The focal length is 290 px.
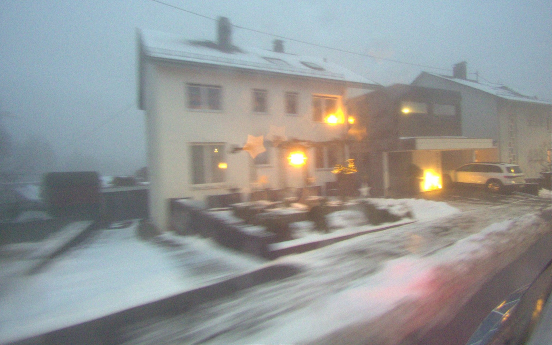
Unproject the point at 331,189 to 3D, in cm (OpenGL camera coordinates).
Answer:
(351, -114, -1694)

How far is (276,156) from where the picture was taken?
15.8 m

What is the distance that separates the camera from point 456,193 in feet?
50.3

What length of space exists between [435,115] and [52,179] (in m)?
25.0

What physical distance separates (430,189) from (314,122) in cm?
780

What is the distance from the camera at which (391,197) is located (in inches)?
577

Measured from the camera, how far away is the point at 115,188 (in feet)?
72.4

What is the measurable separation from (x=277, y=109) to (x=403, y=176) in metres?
8.02

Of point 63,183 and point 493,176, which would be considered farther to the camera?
point 63,183

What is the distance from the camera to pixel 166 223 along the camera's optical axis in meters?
13.1

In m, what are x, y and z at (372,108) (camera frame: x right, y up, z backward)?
(5.60, 3.26, -15.95)

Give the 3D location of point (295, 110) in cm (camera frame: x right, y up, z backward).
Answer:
(144, 345, -1736)

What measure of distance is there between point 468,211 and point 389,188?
5565 mm

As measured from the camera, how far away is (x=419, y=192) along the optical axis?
614 inches

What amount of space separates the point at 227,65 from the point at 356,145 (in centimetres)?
1662

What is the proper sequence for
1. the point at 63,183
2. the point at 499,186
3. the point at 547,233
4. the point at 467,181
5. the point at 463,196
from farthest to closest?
the point at 63,183 → the point at 467,181 → the point at 499,186 → the point at 463,196 → the point at 547,233

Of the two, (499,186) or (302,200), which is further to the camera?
(499,186)

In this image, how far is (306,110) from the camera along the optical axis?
16.8 metres

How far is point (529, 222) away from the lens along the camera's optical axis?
264 inches

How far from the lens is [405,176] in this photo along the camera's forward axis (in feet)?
53.1

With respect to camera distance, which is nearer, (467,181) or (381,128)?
(381,128)

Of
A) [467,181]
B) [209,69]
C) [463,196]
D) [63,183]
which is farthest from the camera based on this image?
[63,183]

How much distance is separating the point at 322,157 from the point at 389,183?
5767mm
